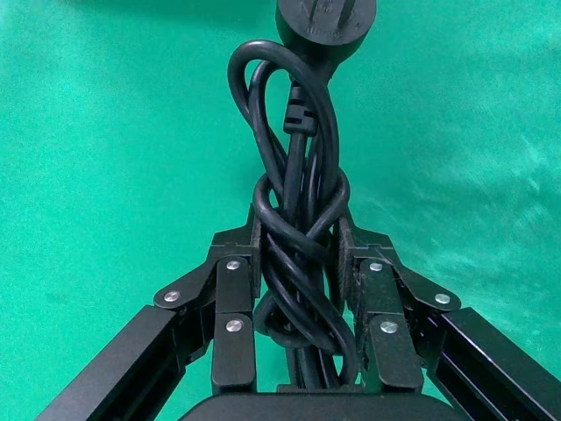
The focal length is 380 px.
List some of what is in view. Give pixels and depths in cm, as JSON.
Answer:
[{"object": "round pronged plug", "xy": [327, 17], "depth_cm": 12.5}]

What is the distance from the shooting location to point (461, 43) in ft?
0.70

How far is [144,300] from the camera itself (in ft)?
0.83

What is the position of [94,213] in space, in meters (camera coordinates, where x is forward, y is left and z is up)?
(0.261, 0.128, -0.002)

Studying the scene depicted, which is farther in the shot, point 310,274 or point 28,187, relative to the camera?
point 28,187

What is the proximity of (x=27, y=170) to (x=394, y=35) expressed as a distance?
0.26 metres

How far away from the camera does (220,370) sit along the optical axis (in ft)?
0.26

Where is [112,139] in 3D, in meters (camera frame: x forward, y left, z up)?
(0.258, 0.114, 0.049)

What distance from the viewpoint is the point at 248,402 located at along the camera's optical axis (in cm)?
6.7

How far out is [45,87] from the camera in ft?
0.88

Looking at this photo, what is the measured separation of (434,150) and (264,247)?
0.422ft

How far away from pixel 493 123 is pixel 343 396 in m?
0.20

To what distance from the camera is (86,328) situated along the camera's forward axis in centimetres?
26.2

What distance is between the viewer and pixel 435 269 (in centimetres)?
21.7

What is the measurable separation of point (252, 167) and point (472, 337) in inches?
6.62

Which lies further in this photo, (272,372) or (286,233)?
(272,372)

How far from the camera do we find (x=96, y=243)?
26.1 centimetres

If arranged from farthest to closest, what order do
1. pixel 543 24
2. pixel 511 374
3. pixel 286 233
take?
pixel 543 24
pixel 286 233
pixel 511 374
